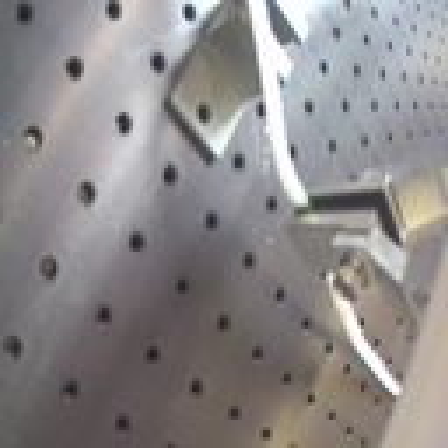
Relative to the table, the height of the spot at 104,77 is 0.000 m.
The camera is 0.129 m above the table.
